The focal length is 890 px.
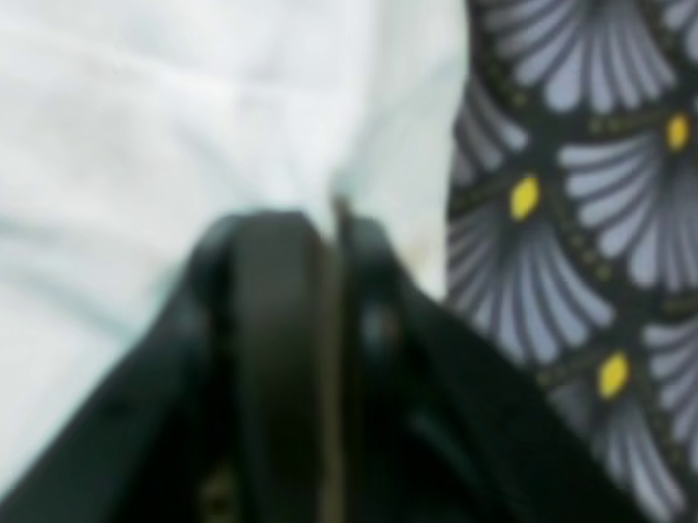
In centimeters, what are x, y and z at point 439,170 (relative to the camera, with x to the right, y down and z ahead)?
(1.3, -1.2, 12.6)

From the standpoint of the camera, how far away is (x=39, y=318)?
108 mm

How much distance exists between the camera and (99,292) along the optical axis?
109 mm

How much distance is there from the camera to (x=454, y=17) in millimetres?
130

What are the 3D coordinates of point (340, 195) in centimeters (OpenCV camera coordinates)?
(-0.1, -0.8, 11.6)

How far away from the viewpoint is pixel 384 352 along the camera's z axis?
9.2 centimetres

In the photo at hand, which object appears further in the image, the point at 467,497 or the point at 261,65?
the point at 261,65

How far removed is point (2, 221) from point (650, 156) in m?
0.094

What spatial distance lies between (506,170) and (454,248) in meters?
0.015

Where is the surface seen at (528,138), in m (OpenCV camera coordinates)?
(0.027, -0.018, 0.135)

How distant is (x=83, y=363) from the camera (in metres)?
0.108

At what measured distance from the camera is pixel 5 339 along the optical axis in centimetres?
10.7

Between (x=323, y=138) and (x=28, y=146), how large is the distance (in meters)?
0.037

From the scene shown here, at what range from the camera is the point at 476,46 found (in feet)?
0.449

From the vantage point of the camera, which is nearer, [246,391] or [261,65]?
[246,391]

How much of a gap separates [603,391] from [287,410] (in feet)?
0.180

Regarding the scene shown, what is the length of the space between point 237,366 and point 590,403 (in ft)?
0.188

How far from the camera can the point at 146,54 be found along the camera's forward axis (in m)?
0.117

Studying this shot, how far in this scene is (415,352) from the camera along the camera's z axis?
0.091 meters
